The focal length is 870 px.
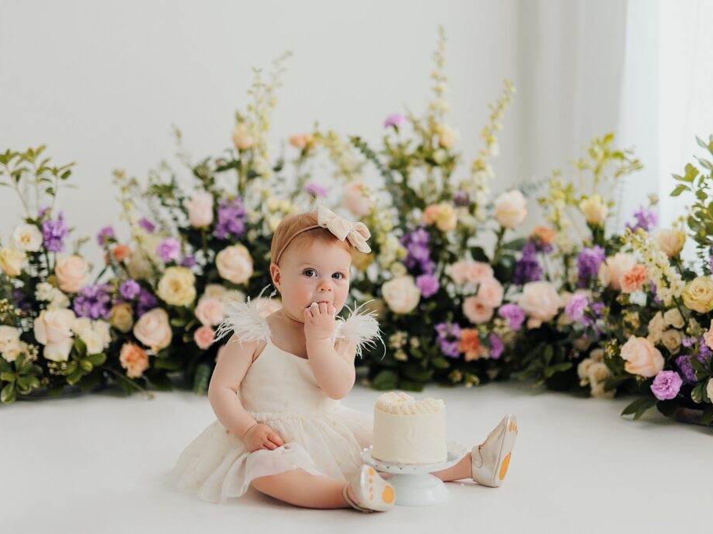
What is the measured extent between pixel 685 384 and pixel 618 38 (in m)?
1.79

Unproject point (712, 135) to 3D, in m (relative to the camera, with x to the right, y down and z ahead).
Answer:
(1.20, -0.44, 2.93)

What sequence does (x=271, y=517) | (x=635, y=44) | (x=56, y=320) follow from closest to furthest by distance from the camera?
(x=271, y=517) → (x=56, y=320) → (x=635, y=44)

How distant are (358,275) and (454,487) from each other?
1575mm

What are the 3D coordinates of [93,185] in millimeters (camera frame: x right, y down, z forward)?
(-1261, -390, 4165)

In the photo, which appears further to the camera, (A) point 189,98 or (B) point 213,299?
(A) point 189,98

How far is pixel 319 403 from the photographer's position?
86.2 inches

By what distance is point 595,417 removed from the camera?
2.93 metres

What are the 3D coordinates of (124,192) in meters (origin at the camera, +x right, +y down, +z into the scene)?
(-0.92, -0.30, 3.45)

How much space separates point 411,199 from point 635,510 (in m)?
1.82

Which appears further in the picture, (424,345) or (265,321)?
(424,345)

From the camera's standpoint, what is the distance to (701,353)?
270cm

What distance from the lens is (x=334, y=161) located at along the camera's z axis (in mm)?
3625

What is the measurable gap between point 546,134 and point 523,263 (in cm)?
133

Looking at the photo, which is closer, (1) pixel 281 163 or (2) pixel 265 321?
(2) pixel 265 321

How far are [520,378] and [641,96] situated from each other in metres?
1.35

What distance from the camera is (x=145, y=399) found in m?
3.24

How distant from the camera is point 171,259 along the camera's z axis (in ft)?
11.0

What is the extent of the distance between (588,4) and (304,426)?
9.31ft

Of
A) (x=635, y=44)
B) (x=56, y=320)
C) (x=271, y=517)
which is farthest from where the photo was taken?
(x=635, y=44)

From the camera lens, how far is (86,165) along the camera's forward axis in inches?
163

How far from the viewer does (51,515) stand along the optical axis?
6.64 ft

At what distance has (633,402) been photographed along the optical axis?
2.93 m
